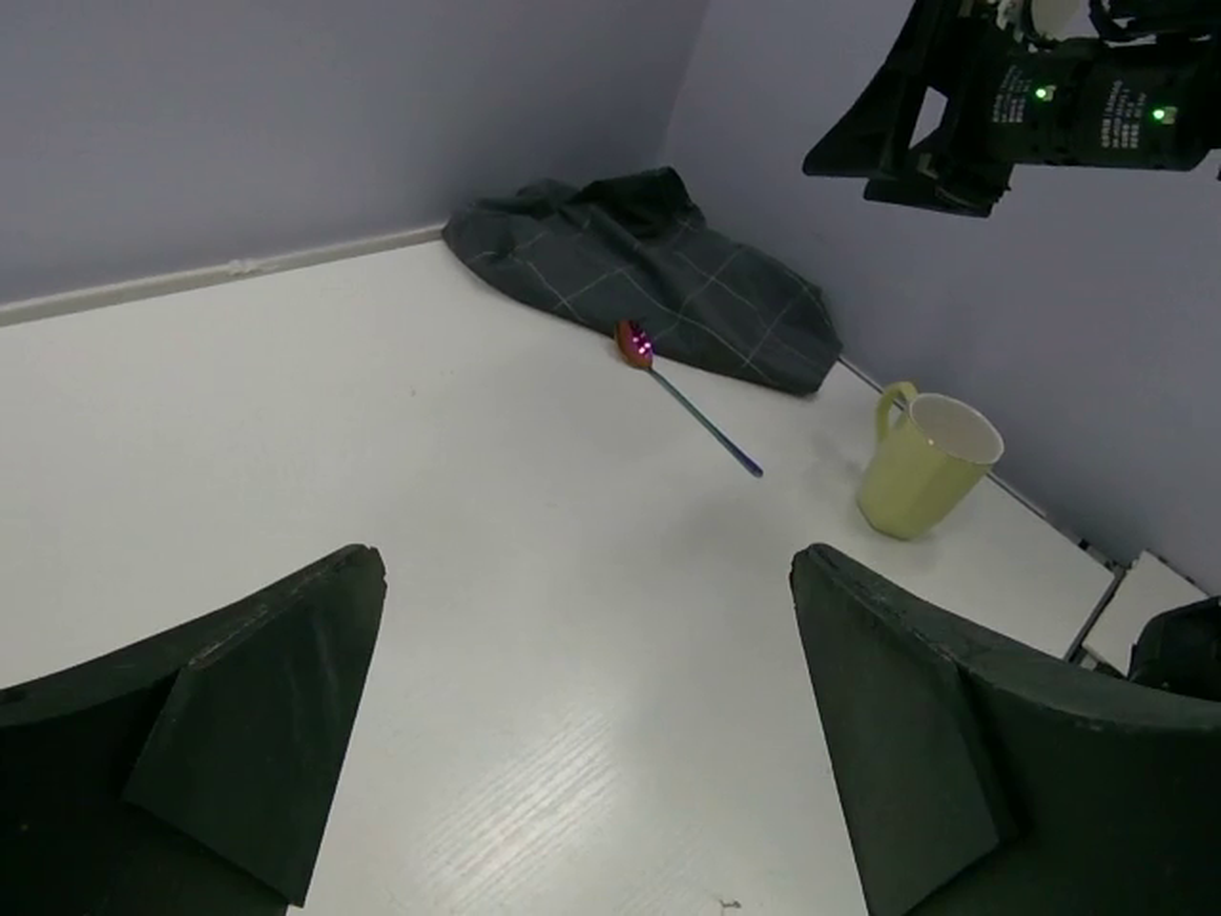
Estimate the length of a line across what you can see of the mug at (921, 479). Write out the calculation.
True size ≈ 12.6 cm
Edge pixels: (901, 537), (951, 397)
Size in pixels = √((951 − 901)² + (537 − 397)²) = 149 px
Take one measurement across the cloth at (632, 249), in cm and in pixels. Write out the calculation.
True size ≈ 39.9 cm
Edge pixels: (502, 198), (832, 329)
Size in pixels = √((832 − 502)² + (329 − 198)²) = 355 px
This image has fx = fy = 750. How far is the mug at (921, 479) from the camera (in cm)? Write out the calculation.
Depth = focal length × true size ÷ size in pixels = 750 × 12.6 ÷ 149 = 63.4 cm
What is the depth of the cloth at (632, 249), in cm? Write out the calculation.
Depth = focal length × true size ÷ size in pixels = 750 × 39.9 ÷ 355 = 84.3 cm
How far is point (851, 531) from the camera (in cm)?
64.7
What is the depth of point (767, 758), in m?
0.478
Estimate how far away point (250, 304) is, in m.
0.633
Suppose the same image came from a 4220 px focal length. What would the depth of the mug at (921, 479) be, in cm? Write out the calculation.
Depth = focal length × true size ÷ size in pixels = 4220 × 12.6 ÷ 149 = 356.9 cm
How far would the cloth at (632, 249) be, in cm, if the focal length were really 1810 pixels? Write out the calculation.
Depth = focal length × true size ÷ size in pixels = 1810 × 39.9 ÷ 355 = 203.4 cm
